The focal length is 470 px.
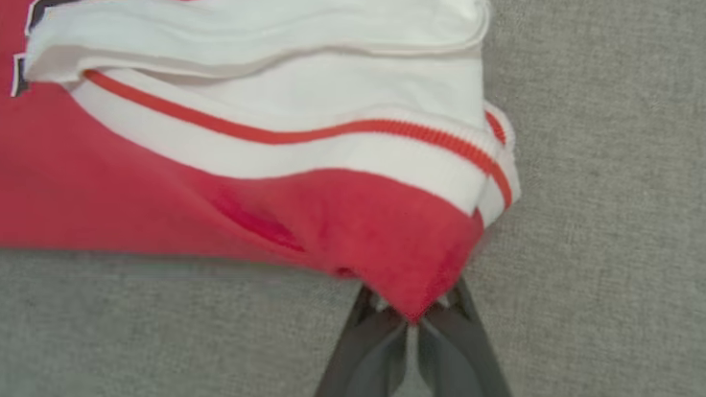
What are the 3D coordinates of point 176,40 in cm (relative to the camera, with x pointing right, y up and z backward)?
(-4.6, 4.2, -13.1)

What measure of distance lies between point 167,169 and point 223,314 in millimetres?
53

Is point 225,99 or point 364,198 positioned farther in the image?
point 225,99

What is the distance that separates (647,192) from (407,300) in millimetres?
104

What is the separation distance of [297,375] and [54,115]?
0.122 m

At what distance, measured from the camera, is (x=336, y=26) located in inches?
4.76

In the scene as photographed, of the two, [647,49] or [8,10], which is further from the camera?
[8,10]

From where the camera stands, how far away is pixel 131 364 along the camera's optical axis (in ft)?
0.525

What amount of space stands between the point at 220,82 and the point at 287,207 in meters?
0.041

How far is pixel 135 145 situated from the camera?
136 mm

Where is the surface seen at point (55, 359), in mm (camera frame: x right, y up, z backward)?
(-99, -54, -167)

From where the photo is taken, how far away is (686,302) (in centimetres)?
12.9

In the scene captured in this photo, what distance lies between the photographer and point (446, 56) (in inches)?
4.36

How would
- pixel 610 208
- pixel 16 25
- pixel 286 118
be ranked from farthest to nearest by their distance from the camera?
pixel 16 25 → pixel 610 208 → pixel 286 118

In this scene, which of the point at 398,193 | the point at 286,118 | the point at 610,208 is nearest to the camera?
the point at 398,193

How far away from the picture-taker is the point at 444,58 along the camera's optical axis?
11.1 centimetres

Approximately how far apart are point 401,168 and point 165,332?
0.353ft

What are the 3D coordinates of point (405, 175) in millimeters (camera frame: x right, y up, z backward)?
(11, 5, -96)

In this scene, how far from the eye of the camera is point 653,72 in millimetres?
156

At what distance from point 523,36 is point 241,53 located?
10.5cm

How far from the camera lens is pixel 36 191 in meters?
0.169

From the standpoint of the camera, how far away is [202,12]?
137mm

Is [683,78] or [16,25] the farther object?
[16,25]
